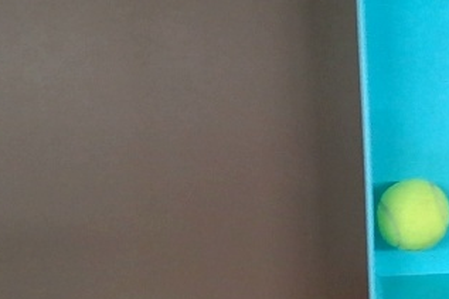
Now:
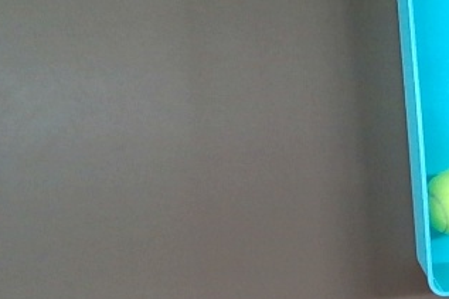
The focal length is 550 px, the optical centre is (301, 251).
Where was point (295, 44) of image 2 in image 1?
[245, 33]
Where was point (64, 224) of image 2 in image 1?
[0, 219]
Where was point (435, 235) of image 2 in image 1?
[388, 250]
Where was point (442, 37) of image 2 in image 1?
[408, 31]
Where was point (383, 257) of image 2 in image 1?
[335, 267]
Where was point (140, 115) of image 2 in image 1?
[78, 106]
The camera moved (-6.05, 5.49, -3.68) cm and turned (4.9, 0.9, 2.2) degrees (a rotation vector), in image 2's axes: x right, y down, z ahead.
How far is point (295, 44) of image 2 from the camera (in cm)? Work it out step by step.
Same point in image 1: (245, 33)
Lens distortion: small
Corrected for the turn = (245, 33) rotated by (-4.9, -0.9, -2.2) degrees = (231, 88)
Shift in x = 231 - 295 = -64 px
Pixels from centre = 231 - 301 = -70 px
Depth = (focal length × move right - pixels from centre × move ahead) / shift = (550 × (-6.05) - (-70) × (-3.68)) / (-64) = (-3327.5 - 257.6) / (-64) = -3585.1 / (-64) = 56.0 cm
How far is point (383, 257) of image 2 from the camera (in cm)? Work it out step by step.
Same point in image 1: (335, 267)
Lens distortion: small
Corrected for the turn = (335, 267) rotated by (-4.9, -0.9, -2.2) degrees = (328, 313)
Shift in y = 313 - 257 = 56 px
Pixels from centre = 313 - 251 = 62 px
Depth = (focal length × move down - pixels from centre × move ahead) / shift = (550 × 5.49 - 62 × (-3.68)) / 56 = (3019.5 - (-228.16)) / 56 = 3247.66 / 56 = 58.0 cm
